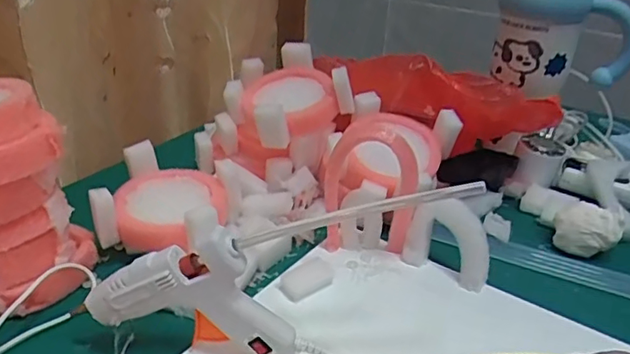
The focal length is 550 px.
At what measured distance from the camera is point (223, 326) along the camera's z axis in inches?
14.90

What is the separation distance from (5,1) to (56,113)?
124mm

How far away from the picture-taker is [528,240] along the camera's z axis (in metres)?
0.559

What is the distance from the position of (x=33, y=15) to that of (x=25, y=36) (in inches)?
0.90

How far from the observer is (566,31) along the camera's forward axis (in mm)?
640

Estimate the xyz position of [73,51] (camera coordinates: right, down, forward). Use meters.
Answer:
(-0.262, -0.136, 0.600)

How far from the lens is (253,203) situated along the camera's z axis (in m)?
0.544

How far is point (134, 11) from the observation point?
2.423ft

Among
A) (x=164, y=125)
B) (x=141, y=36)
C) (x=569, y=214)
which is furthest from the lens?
(x=164, y=125)

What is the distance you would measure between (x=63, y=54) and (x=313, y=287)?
0.372 m

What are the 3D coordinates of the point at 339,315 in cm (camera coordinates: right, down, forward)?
(2.0, 11.1, 44.5)

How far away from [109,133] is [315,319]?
40.8cm

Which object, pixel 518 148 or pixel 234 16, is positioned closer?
pixel 518 148

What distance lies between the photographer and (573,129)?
2.449ft

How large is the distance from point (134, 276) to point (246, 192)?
18.8 cm

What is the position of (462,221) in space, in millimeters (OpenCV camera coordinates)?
(125, 38, 470)

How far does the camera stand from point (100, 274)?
0.489 m

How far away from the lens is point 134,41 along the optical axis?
74.9 centimetres

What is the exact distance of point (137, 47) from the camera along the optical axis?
757mm

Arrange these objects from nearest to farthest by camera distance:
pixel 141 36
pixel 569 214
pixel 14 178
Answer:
pixel 14 178 → pixel 569 214 → pixel 141 36

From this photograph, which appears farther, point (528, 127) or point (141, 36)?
point (141, 36)

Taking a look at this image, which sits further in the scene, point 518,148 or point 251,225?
point 518,148

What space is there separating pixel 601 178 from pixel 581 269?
0.140 metres
